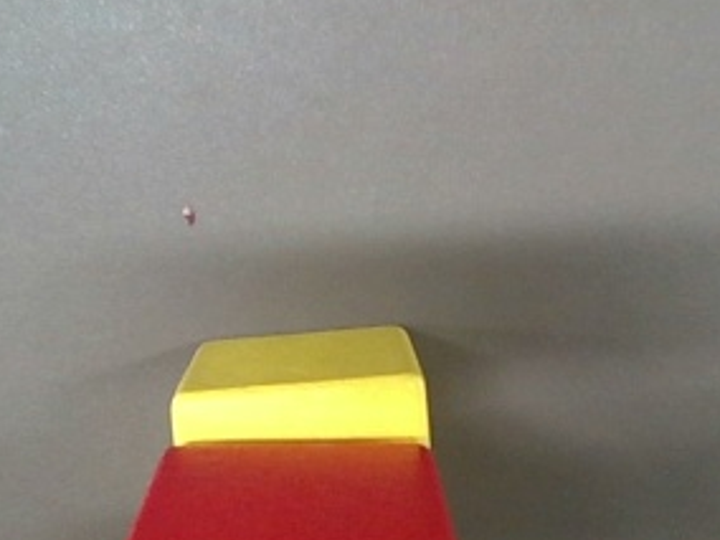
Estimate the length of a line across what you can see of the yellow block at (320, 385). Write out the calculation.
Real span ≈ 4.8 cm
Endpoints: (178, 385), (424, 385)
Span in pixels = 424 - 178 = 246 px
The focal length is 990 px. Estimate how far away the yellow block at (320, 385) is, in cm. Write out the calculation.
Distance from the camera = focal length × real span / span in pixels = 990 × 4.8 / 246 = 19.3 cm
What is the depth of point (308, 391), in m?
0.190
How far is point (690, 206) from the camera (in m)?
0.234
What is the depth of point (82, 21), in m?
0.224
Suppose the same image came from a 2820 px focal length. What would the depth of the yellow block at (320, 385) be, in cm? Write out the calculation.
Distance from the camera = focal length × real span / span in pixels = 2820 × 4.8 / 246 = 55.0 cm
